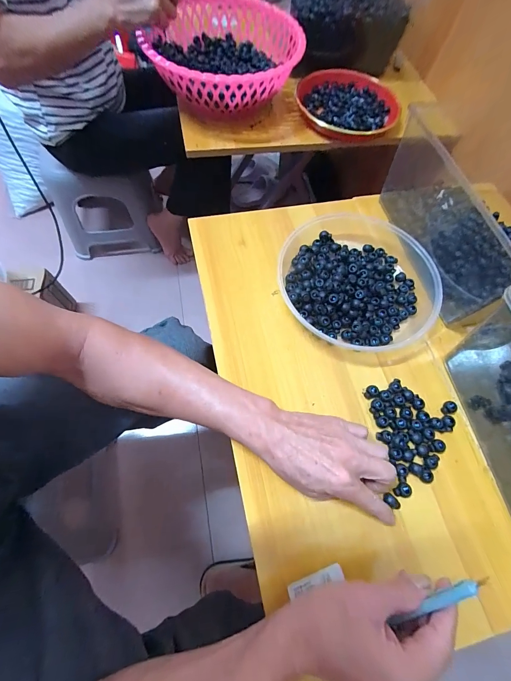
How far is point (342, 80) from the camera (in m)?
0.614
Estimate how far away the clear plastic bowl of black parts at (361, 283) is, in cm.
43.1
